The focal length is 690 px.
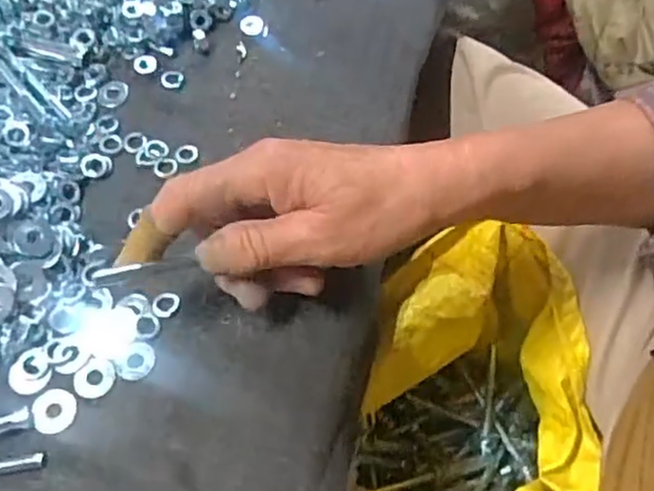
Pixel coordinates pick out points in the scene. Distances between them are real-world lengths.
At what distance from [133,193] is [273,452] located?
0.162 m

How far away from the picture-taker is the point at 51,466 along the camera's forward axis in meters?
0.318

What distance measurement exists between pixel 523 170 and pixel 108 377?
0.217 m

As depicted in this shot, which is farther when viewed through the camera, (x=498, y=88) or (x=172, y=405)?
(x=498, y=88)

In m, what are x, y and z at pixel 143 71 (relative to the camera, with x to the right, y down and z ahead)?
(-0.114, -0.109, 0.421)

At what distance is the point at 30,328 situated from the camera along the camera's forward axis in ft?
1.122

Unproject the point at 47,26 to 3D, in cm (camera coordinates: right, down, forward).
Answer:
(-17.4, -13.8, 42.3)

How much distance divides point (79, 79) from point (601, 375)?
1.266ft

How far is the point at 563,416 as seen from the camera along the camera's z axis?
0.486 metres

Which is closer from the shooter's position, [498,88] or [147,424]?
[147,424]

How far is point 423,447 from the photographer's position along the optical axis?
0.565 m

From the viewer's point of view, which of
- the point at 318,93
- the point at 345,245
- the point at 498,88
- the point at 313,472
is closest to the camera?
the point at 345,245

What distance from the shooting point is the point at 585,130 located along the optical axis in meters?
0.319

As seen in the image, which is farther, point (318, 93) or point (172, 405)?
point (318, 93)

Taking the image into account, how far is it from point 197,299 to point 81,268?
62mm

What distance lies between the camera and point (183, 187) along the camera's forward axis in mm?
293

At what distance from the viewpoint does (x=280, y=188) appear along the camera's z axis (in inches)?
11.48

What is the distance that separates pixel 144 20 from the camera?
1.390 feet

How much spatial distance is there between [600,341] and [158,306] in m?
0.295

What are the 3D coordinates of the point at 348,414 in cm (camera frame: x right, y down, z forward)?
(1.1, 8.0, 33.9)

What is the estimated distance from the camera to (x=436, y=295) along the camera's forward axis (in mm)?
448

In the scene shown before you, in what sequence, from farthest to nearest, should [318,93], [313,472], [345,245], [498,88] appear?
[498,88] → [318,93] → [313,472] → [345,245]

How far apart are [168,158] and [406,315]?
0.173m
